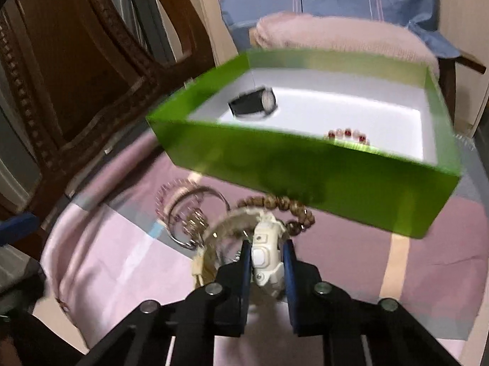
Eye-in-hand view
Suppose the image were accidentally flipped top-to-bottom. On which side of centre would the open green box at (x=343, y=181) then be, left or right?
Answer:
right
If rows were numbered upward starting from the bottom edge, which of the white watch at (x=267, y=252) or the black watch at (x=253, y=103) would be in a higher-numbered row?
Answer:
the black watch
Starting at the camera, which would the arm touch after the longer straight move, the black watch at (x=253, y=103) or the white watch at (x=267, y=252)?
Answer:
the black watch
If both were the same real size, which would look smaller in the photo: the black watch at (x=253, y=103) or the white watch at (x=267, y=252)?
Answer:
the black watch
